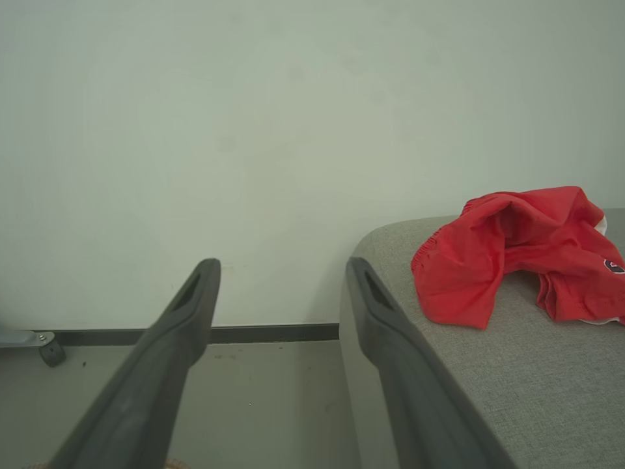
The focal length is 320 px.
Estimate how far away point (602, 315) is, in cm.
26.3
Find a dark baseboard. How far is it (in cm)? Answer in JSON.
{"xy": [299, 333], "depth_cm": 78.0}
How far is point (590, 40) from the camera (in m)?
0.456
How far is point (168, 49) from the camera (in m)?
0.483
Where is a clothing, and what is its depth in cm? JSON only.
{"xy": [519, 230], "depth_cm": 29.8}
